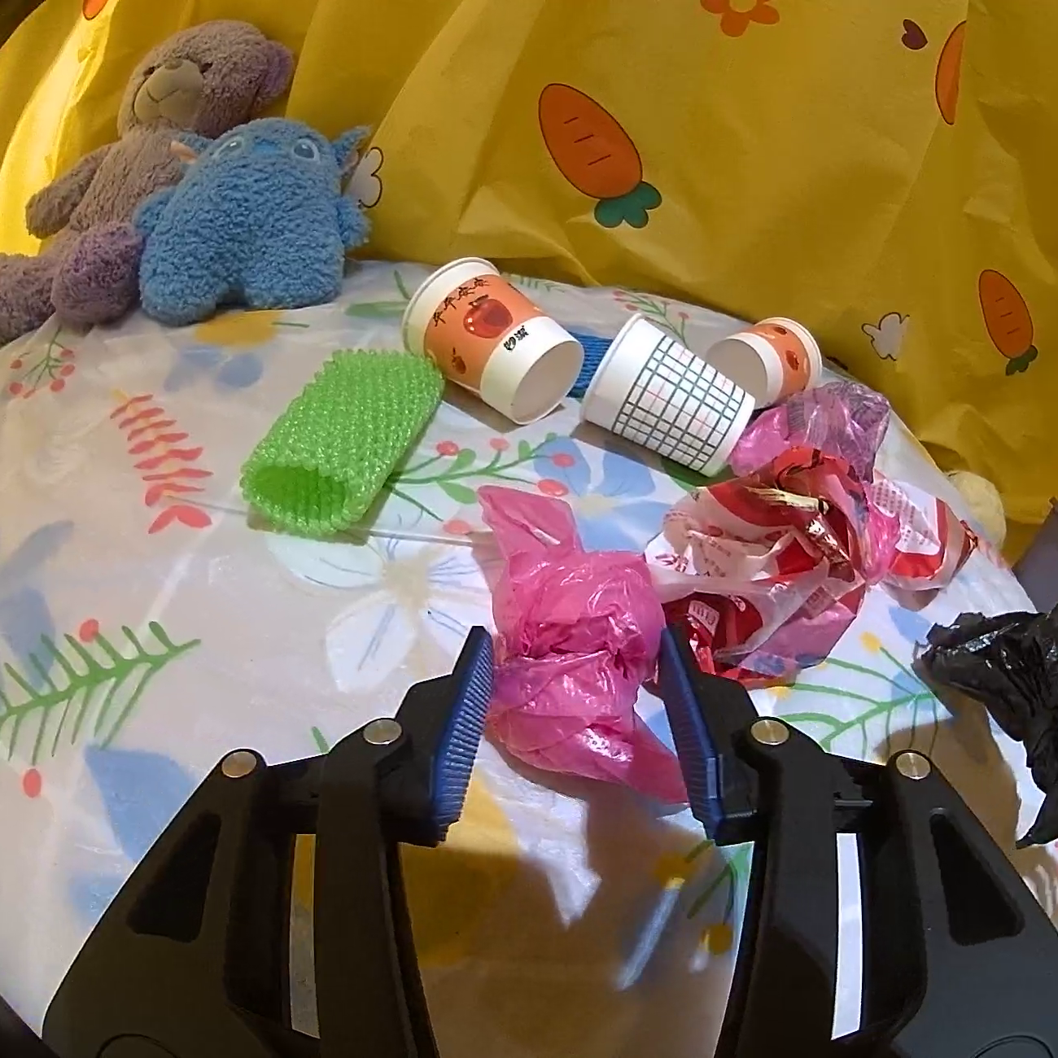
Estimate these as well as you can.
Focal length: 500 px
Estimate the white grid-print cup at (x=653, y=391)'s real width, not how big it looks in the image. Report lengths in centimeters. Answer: 5.4 cm wide.
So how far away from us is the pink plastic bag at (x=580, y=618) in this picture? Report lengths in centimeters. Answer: It's 10.9 cm away.
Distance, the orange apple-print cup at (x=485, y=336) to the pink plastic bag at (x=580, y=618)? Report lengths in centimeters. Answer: 16.7 cm or so.
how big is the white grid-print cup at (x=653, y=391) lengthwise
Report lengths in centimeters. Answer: Best guess, 7.7 cm.
